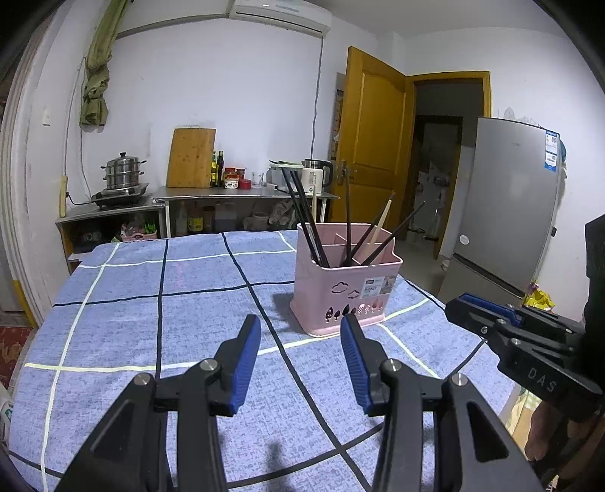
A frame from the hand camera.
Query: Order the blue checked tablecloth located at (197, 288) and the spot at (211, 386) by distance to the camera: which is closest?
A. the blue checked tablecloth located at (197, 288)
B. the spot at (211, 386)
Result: B
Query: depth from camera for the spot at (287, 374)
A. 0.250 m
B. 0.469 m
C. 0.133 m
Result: A
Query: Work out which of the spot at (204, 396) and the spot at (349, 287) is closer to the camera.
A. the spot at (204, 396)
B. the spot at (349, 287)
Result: A
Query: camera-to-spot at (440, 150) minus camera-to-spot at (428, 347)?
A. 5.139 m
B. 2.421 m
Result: B
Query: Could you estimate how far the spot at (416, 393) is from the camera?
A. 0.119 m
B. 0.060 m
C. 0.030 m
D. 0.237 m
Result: B
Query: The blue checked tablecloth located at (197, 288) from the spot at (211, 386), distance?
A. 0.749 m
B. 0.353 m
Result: B
